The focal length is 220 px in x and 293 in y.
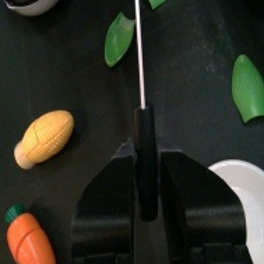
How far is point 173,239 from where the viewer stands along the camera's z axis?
0.352ft

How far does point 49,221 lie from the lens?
262 millimetres

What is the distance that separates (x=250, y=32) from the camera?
25.0cm

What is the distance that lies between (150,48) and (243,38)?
11.1 centimetres

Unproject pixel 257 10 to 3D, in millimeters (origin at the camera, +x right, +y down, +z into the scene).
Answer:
(150, -109, 253)

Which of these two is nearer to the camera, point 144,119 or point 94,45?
point 144,119

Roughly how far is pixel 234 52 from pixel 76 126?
0.662 ft

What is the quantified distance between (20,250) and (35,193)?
0.053m

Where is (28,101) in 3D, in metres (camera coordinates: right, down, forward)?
(-0.144, -0.032, 0.305)

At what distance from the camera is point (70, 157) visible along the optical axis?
27.2 cm

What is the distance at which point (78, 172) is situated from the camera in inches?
10.46

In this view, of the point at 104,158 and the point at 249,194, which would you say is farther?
the point at 104,158

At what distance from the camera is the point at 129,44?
273 millimetres

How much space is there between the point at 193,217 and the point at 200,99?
0.191 meters

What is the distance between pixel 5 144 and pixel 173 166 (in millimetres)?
279

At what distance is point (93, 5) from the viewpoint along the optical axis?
314mm

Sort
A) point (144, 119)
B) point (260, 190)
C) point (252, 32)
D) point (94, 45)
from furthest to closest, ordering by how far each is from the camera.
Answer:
point (94, 45)
point (252, 32)
point (260, 190)
point (144, 119)

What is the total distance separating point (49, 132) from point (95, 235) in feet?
0.648

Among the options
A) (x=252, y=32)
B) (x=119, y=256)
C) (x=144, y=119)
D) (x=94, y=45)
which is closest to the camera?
(x=119, y=256)

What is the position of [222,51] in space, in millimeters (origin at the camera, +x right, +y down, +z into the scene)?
(107, -72, 253)

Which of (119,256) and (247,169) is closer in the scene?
(119,256)

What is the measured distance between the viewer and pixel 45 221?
0.263 m

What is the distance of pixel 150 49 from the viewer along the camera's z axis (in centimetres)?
27.6
